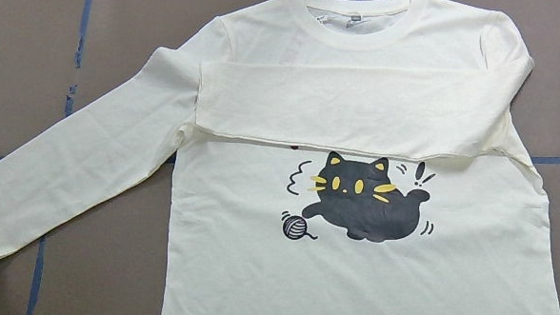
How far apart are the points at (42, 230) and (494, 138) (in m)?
0.602
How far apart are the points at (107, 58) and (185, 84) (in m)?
0.124
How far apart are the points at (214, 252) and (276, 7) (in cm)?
38.7
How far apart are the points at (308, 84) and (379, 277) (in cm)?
30.1
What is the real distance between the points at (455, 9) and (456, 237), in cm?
36.0
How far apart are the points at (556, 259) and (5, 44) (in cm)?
83.3
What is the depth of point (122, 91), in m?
0.932
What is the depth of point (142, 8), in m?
0.981
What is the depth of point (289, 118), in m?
0.919
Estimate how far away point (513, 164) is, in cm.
89.4
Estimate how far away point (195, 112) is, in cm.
90.4
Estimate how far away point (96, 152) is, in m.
0.896
